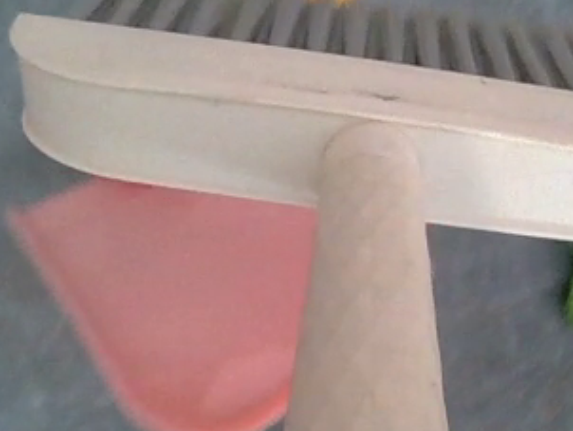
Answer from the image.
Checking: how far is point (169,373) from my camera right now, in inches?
About 13.2 in
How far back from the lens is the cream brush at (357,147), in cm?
About 14.4 cm
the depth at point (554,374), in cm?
About 41.5 cm
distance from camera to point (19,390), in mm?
About 313 mm
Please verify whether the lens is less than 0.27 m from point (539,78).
Yep
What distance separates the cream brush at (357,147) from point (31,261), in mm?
About 211 mm
